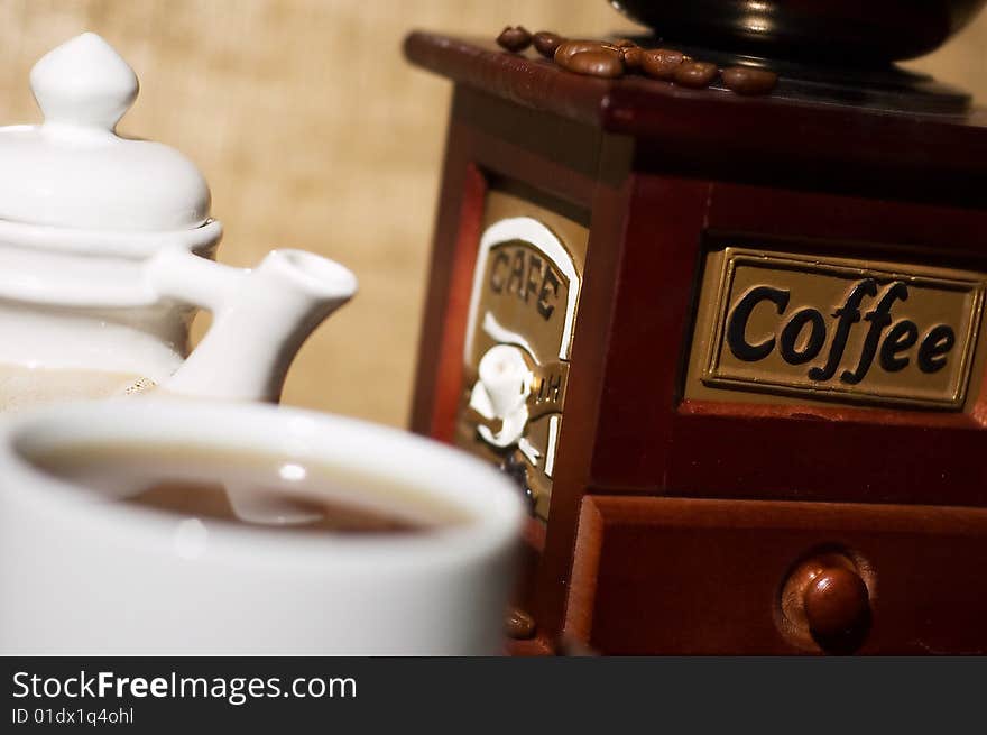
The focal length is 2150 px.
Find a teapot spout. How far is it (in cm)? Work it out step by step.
Location: (251, 318)
Edge pixels: (164, 385), (341, 266)
Size in the image = √((341 − 164)² + (385 − 266)²) = 213 px
Actual size ≈ 3.3 cm
Depth = focal length × actual size ÷ size in the image = 2150 × 3.3 ÷ 213 = 33.3 cm
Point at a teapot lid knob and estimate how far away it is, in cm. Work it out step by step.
Location: (84, 84)
Edge pixels: (30, 76), (137, 91)
Size in the image = √((137 − 30)² + (91 − 76)²) = 108 px
Actual size ≈ 1.8 cm
Depth = focal length × actual size ÷ size in the image = 2150 × 1.8 ÷ 108 = 35.8 cm
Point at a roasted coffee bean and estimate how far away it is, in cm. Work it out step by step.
Location: (580, 48)
Edge pixels: (555, 54), (616, 46)
Size in the image = √((616 − 555)² + (54 − 46)²) = 62 px
Actual size ≈ 1.1 cm
Depth = focal length × actual size ÷ size in the image = 2150 × 1.1 ÷ 62 = 38.1 cm
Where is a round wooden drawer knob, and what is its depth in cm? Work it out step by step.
Location: (826, 604)
Edge pixels: (820, 553), (831, 652)
Size in the image = √((831 − 820)² + (652 − 553)²) = 100 px
Actual size ≈ 1.9 cm
Depth = focal length × actual size ÷ size in the image = 2150 × 1.9 ÷ 100 = 40.9 cm
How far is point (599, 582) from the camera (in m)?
0.392
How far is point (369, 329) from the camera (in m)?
0.582
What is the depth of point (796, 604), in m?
0.407
